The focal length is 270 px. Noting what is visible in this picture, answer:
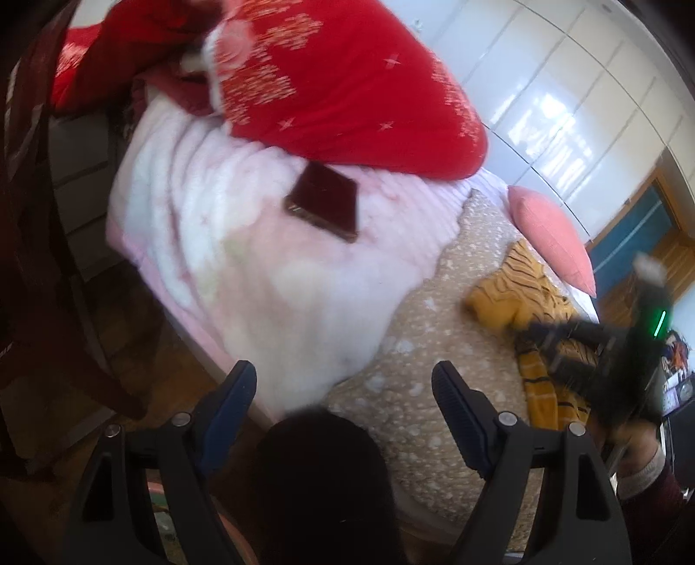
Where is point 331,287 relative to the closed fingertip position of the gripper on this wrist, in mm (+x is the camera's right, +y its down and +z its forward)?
(-10, -37, 84)

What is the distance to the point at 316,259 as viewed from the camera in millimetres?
221

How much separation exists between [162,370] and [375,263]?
569 millimetres

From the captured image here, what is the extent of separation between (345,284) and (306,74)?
215mm

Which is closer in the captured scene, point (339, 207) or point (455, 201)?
point (339, 207)

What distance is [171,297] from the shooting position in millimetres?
316

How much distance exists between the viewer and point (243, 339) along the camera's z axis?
0.816 feet

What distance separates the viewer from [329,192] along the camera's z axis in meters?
0.286

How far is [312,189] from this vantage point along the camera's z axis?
0.273 meters

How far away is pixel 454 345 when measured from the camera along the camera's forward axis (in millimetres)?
228

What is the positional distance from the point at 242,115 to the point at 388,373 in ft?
0.958

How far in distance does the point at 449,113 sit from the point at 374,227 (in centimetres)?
23.8

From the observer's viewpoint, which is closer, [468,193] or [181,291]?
[181,291]

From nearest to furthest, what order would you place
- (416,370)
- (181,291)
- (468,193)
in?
(416,370) < (181,291) < (468,193)

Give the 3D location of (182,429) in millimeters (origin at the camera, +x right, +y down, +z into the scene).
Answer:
(-49, 42, 62)

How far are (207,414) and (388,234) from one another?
26.9cm

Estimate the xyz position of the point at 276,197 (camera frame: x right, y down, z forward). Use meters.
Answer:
(-0.066, -0.091, 0.245)

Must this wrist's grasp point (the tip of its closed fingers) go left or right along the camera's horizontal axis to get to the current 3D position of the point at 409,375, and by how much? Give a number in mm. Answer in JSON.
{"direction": "right", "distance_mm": 51}

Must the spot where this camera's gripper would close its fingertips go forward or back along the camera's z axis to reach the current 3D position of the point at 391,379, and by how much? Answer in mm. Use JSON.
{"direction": "forward", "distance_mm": 65}

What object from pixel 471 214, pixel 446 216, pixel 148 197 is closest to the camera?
pixel 148 197

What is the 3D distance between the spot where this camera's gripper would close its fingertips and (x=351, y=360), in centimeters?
7.6

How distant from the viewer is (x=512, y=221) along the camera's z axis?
728 mm

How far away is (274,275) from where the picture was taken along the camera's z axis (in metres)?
0.213

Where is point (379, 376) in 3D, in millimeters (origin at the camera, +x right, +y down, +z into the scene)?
(27, 67, 199)

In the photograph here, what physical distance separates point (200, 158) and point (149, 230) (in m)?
0.110

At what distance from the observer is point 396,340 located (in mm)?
209

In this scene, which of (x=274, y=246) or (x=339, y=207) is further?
(x=339, y=207)
